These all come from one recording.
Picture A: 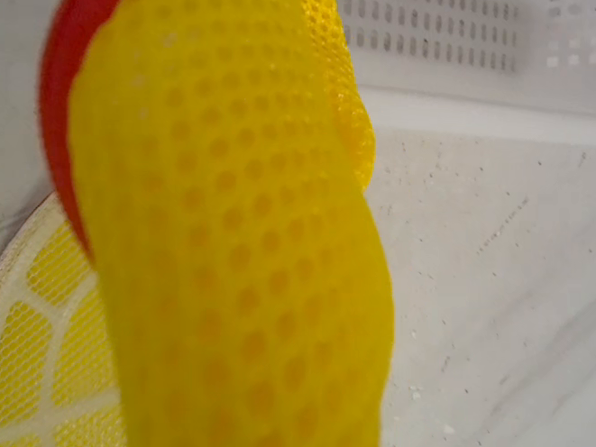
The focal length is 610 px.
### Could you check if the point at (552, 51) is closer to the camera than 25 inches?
yes

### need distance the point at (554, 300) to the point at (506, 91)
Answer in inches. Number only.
5.8

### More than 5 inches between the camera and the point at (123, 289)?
no

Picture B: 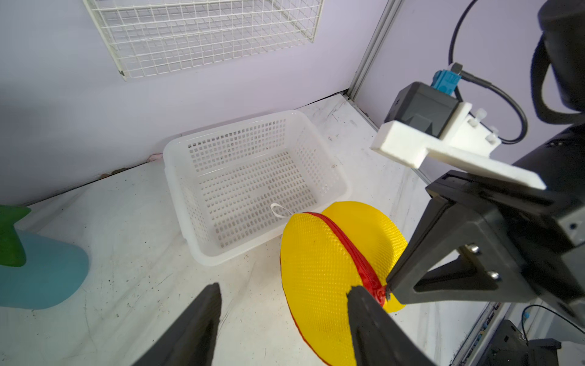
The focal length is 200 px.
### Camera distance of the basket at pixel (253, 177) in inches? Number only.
21.5

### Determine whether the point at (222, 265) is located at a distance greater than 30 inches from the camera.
no

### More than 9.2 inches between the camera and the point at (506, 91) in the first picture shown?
yes

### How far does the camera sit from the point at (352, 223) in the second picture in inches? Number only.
9.1

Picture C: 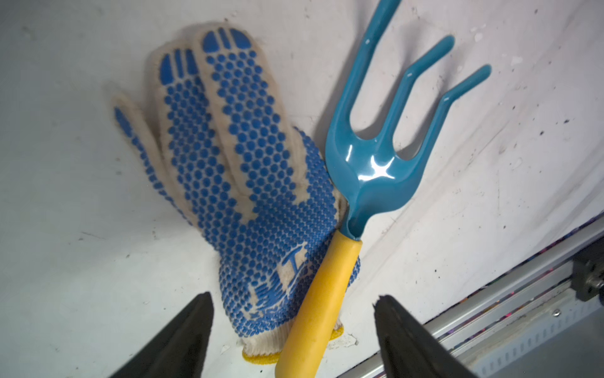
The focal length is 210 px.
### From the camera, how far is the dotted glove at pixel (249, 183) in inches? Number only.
3.5

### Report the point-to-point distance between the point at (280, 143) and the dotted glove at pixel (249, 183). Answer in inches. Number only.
0.8

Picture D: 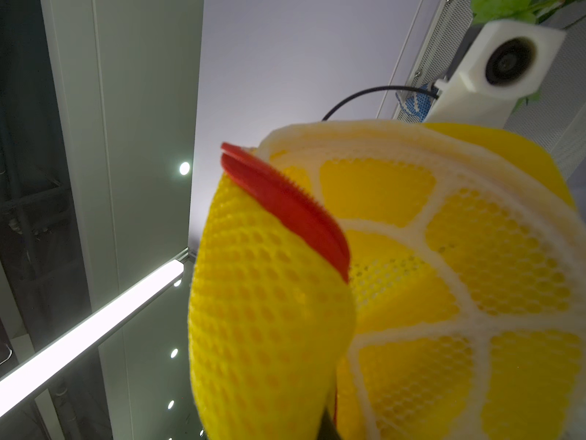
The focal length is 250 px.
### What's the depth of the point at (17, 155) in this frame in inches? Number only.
55.4

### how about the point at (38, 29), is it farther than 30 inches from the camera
yes

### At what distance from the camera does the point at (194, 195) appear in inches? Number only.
33.8

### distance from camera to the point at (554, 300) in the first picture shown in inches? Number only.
17.5

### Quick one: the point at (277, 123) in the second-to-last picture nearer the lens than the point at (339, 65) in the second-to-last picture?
yes

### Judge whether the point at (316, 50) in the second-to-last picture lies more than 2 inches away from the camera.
yes

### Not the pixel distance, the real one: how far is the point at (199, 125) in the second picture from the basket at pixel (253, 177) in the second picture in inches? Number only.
7.3

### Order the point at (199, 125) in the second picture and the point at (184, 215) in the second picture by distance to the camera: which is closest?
point at (184, 215) in the second picture

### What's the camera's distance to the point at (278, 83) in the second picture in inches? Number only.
22.8

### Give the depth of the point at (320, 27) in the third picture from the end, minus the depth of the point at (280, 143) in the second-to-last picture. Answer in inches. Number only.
17.1

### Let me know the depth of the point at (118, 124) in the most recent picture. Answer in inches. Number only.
65.0

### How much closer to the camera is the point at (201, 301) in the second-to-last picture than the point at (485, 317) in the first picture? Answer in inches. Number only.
13.0

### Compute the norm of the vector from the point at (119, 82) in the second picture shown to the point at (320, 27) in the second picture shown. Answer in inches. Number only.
18.2

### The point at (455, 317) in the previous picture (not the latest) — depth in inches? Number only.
8.6

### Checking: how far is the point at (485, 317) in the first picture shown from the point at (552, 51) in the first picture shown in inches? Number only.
6.8

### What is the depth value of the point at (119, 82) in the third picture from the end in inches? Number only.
14.2

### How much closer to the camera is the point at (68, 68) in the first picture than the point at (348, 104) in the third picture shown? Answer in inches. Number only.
1.9

